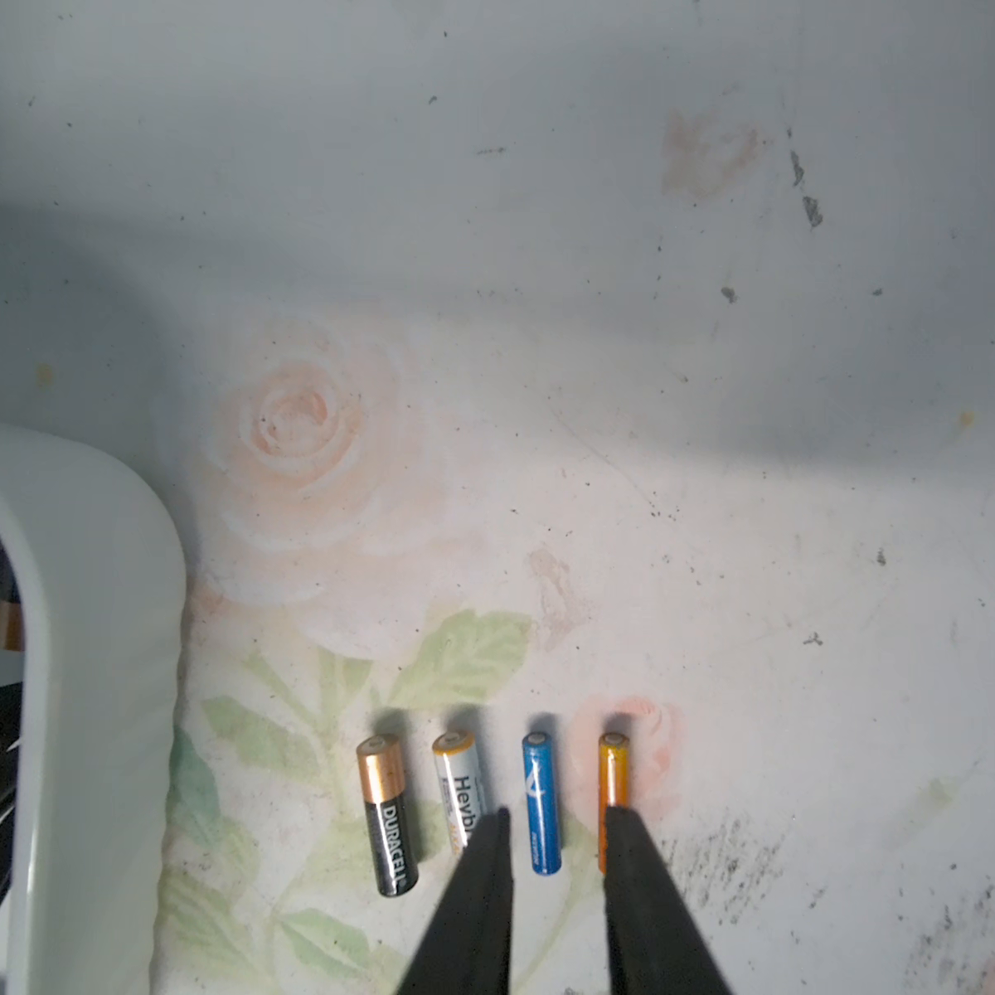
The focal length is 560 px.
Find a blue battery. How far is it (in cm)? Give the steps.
Position in the image: (539, 744)
Endpoints: (536, 732), (548, 874)
Size in the image = √((548 - 536)² + (874 - 732)²) = 143 px
Actual size ≈ 4.6 cm
Distance from the camera = focal length × actual size / size in the image = 560 × 4.6 / 143 = 18.0 cm
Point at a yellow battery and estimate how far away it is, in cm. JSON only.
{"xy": [611, 744], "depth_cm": 18.4}
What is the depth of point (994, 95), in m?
0.163
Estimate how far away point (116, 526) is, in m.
0.156
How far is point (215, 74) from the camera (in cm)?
17.7
